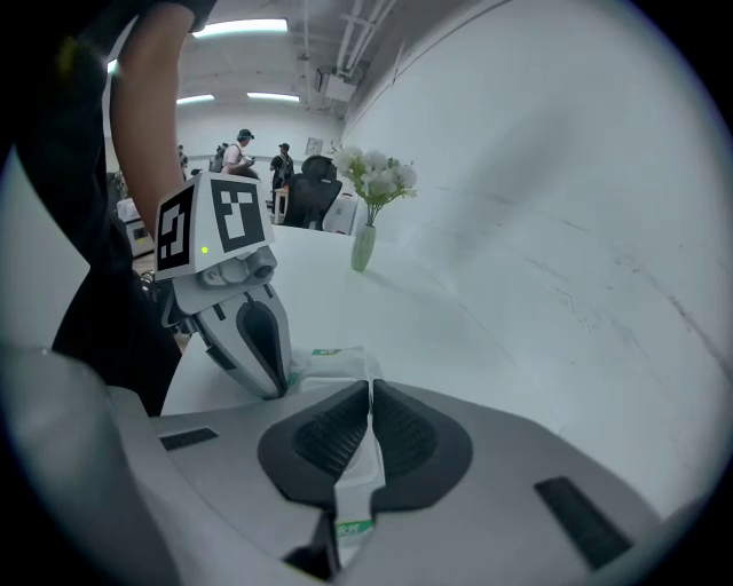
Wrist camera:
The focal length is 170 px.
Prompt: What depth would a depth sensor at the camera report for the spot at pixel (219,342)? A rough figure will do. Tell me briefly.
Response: Roughly 107 millimetres.

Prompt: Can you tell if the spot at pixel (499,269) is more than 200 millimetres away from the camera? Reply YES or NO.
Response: YES

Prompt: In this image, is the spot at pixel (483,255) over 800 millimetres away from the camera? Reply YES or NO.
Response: NO

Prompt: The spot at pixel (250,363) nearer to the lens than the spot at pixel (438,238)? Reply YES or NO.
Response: YES

